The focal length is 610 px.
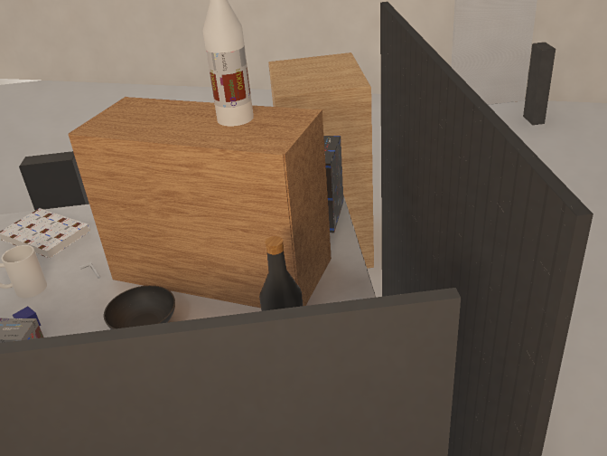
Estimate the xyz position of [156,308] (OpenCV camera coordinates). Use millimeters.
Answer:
(-328, 181, 1362)

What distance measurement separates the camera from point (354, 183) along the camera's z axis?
8.649 feet

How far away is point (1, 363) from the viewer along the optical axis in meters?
0.726

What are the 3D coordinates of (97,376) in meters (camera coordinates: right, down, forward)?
(-0.256, 0.184, 0.753)

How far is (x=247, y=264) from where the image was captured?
4.238ft

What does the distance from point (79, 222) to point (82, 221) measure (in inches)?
2.05

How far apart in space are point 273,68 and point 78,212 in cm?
124.5

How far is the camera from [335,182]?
155.5cm

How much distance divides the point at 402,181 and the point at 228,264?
0.533 metres

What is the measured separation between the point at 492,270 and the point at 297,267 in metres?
0.418

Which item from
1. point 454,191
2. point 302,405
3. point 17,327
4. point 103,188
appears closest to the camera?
point 302,405

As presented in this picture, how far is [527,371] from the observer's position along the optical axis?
35.03 inches

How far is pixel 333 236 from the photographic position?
156.5cm

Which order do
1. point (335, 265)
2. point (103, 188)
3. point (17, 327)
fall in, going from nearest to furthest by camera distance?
point (17, 327), point (103, 188), point (335, 265)

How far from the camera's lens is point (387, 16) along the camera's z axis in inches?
59.93

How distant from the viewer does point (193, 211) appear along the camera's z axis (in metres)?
1.264

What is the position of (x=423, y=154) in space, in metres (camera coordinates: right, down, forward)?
(0.261, -0.161, 1.338)

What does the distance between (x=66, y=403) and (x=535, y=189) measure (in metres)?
0.660

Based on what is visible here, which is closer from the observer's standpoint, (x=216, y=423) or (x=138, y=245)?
(x=216, y=423)

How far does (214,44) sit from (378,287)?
1.801 m

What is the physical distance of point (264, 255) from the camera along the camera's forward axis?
1261 mm

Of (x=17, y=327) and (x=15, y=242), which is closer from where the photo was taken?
(x=17, y=327)
